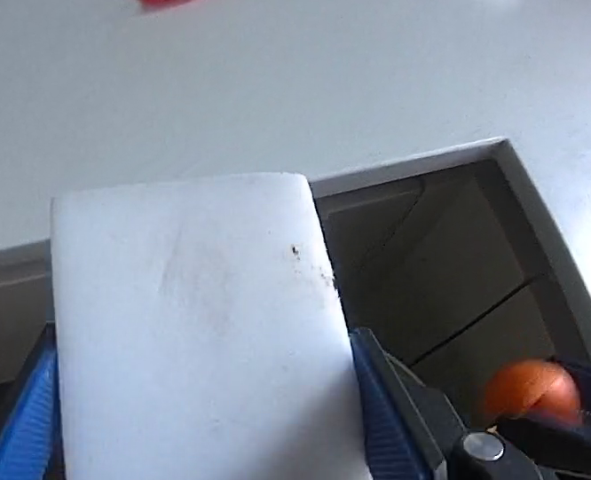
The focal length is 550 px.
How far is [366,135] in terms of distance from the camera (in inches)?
11.03

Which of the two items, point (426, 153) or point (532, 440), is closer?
point (532, 440)

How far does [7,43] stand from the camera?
0.893 feet

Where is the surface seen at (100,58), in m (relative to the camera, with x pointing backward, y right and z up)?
(-0.276, -0.106, 0.101)

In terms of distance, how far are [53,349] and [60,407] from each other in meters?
0.012

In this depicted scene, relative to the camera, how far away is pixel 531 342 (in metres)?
0.328

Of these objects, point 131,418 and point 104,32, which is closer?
point 131,418

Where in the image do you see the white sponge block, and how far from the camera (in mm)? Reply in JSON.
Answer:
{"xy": [215, 413], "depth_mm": 101}

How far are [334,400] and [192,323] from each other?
3.3 cm

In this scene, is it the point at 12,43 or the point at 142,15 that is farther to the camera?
the point at 142,15

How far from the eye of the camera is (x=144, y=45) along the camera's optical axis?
0.935 feet

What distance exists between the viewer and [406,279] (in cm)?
47.3

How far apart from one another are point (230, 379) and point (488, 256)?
0.292 m

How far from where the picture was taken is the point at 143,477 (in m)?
0.093

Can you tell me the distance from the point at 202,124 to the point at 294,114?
0.048 meters

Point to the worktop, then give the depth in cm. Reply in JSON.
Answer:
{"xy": [127, 94], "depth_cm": 26.7}

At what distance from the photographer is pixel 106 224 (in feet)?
0.362

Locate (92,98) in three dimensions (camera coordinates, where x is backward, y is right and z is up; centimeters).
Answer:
(-26.3, -10.4, 7.4)

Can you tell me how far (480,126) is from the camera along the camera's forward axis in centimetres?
29.9
